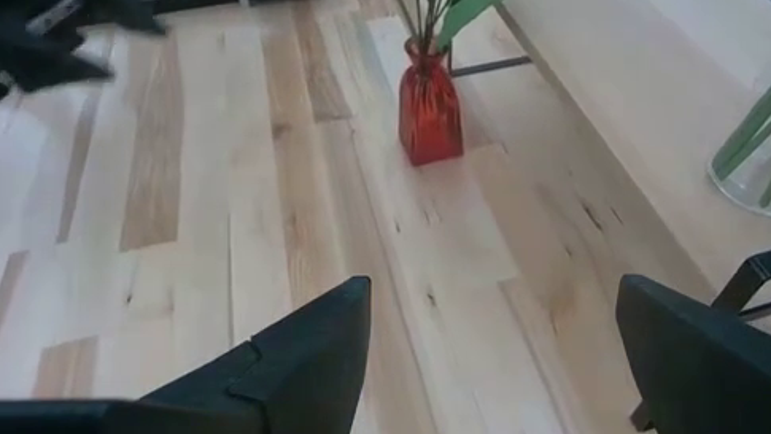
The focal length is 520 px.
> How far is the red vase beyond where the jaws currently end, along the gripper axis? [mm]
360
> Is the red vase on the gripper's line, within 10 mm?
No
